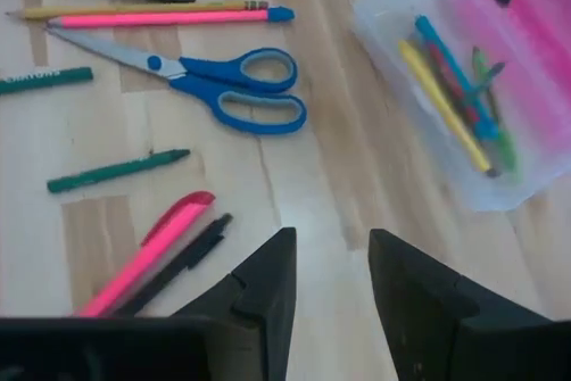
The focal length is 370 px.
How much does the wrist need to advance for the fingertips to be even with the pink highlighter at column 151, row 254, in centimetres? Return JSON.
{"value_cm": 10.1}

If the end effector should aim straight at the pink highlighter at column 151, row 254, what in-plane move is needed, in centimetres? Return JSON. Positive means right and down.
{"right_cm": -10.2, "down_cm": 6.8}

